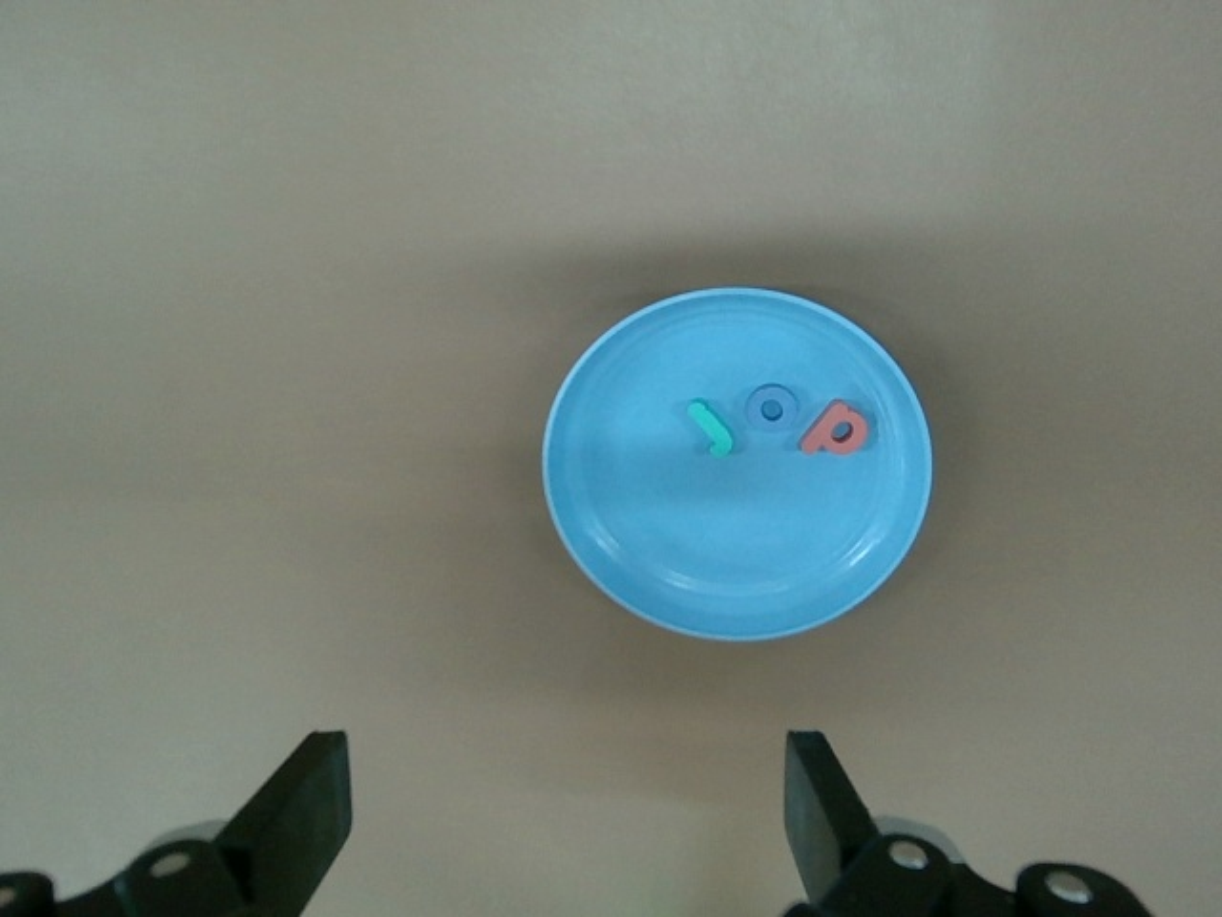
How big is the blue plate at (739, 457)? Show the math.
Actual span ≈ 19.4 cm
Edge pixels: (543, 464), (930, 464)
Apparent span = 930 - 543 = 387 px
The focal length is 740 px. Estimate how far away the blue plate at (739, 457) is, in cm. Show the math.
Distance = focal length × actual span / apparent span = 740 × 19.4 / 387 = 37.1 cm
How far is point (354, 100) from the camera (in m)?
0.35
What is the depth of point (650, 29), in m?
0.33
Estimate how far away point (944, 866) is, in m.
0.10
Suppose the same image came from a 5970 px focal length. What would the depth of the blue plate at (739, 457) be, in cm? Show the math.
Distance = focal length × actual span / apparent span = 5970 × 19.4 / 387 = 299.3 cm
